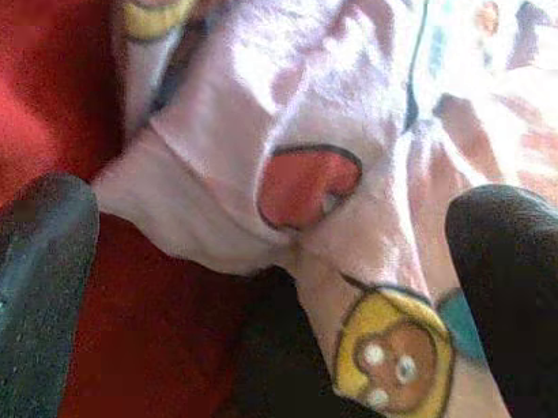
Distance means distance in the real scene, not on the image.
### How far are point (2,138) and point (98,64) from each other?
Approximately 61 millimeters

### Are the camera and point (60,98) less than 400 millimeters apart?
Yes

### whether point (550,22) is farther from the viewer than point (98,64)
Yes

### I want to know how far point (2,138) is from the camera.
Approximately 213 millimeters

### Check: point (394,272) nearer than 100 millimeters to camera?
No

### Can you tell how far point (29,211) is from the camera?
Approximately 80 millimeters

